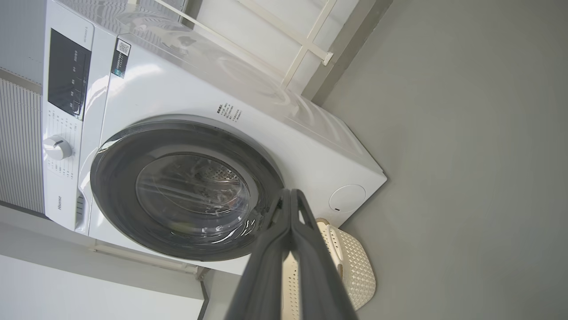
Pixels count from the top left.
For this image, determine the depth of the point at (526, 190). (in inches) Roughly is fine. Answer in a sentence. From where the picture was taken, the point at (526, 190) is about 13in away.
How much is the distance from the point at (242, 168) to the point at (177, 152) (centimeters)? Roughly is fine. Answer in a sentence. distance from the point at (242, 168) to the point at (177, 152) is roughly 13cm
